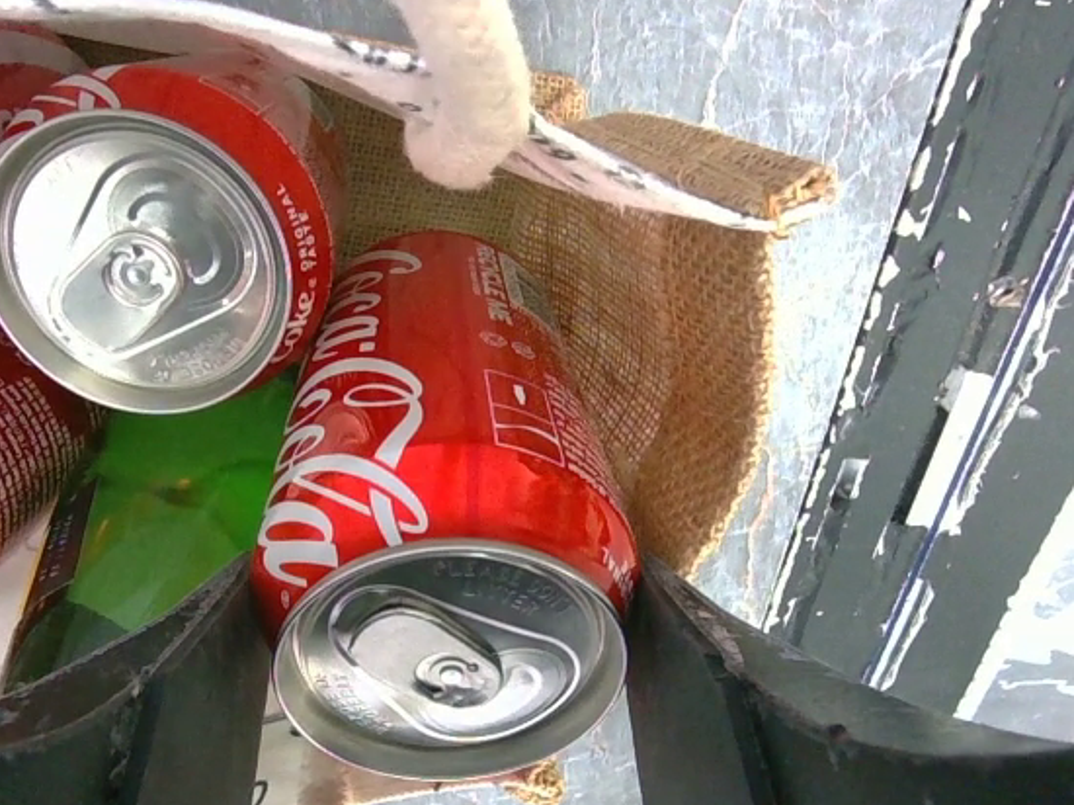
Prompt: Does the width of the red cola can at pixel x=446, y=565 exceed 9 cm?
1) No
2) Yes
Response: 1)

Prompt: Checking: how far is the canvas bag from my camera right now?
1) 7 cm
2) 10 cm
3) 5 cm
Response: 2)

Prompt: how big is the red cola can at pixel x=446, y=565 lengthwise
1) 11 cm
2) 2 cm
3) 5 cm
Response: 1)

